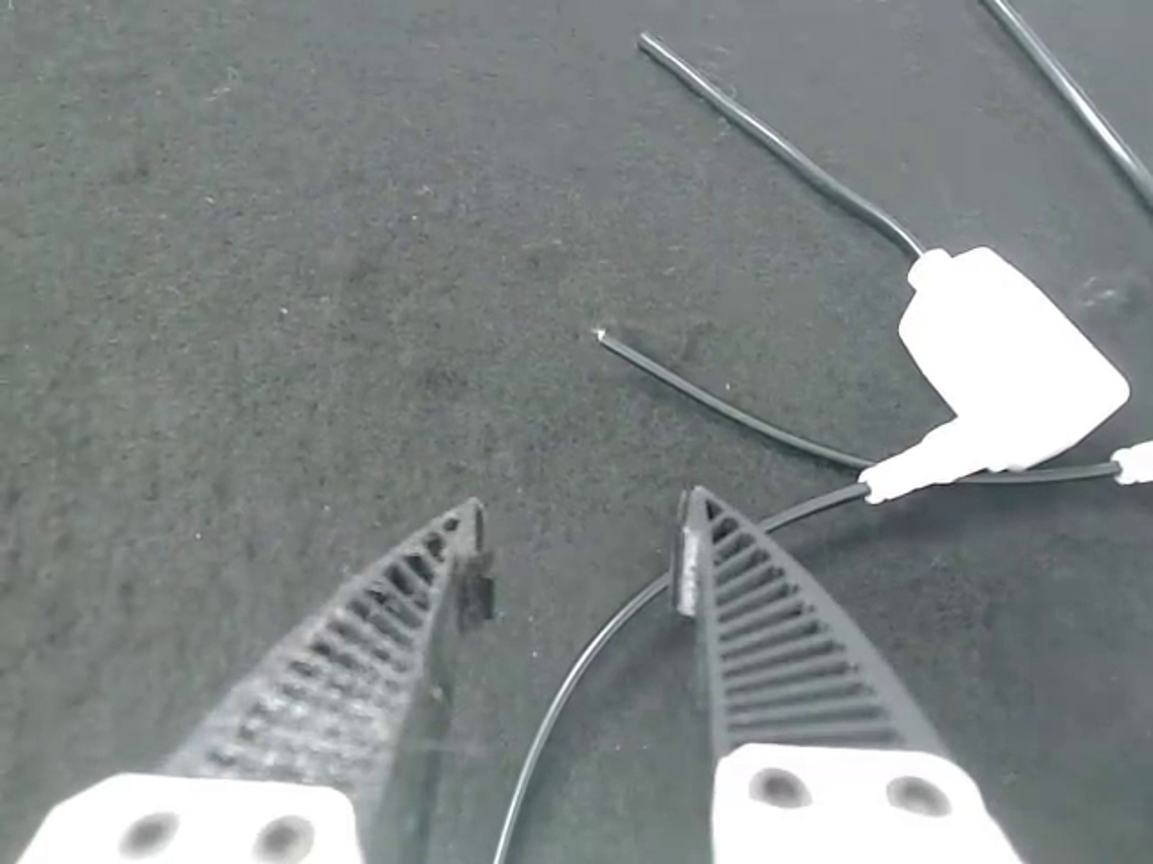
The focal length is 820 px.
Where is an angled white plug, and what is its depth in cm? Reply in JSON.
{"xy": [1000, 351], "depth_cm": 19.1}
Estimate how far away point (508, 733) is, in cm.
17.4
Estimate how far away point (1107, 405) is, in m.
0.179
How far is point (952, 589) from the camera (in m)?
0.183
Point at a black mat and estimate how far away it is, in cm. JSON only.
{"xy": [271, 216], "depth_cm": 24.8}
